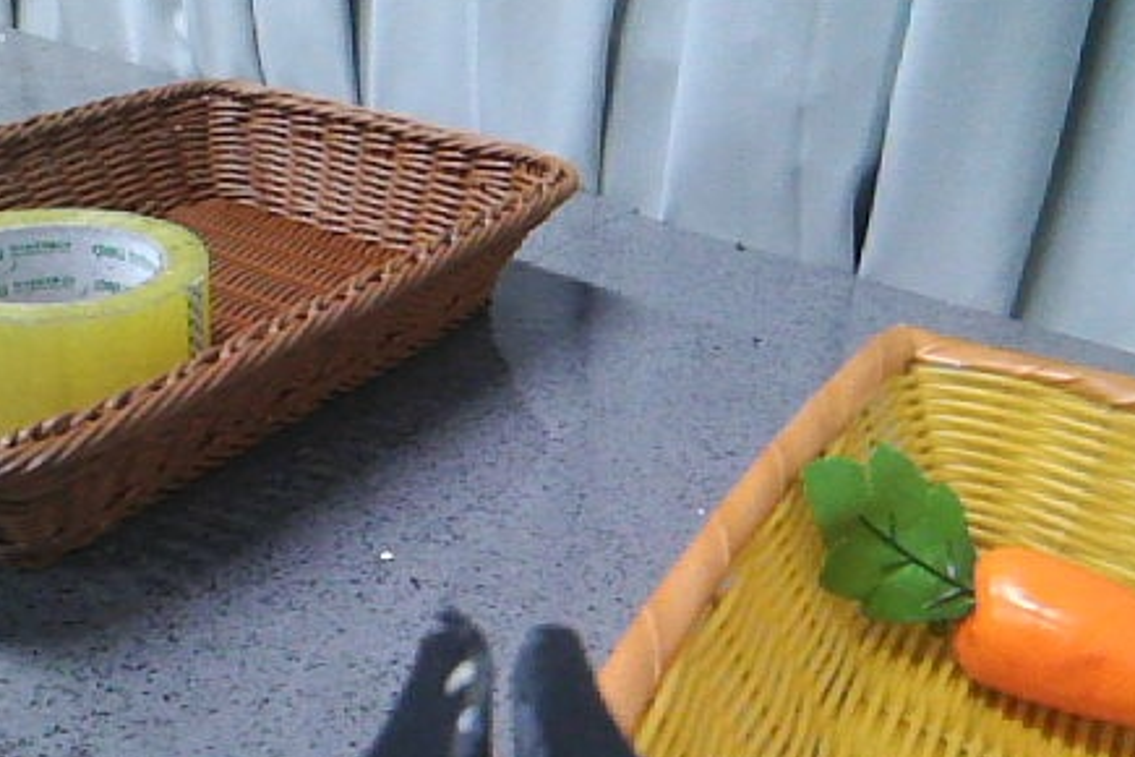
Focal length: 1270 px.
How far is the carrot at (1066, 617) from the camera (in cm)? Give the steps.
Real span ≈ 3.9 cm
Edges: (1023, 697), (1092, 571)
Span in pixels = √((1092 - 1023)² + (697 - 571)²) = 144 px
Distance from the camera = focal length · real span / span in pixels = 1270 · 3.9 / 144 = 34.4 cm
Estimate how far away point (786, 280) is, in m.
0.644
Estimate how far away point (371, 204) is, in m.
0.624
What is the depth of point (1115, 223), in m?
0.593
